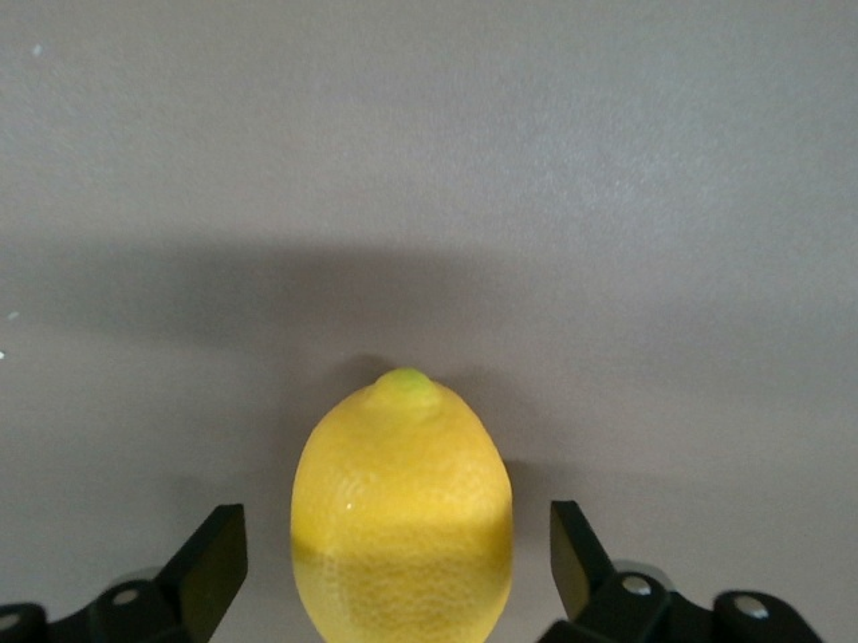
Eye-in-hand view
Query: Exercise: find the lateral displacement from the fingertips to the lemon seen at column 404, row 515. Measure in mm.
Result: 4 mm to the right
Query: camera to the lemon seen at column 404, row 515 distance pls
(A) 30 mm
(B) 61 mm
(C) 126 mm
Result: (C)
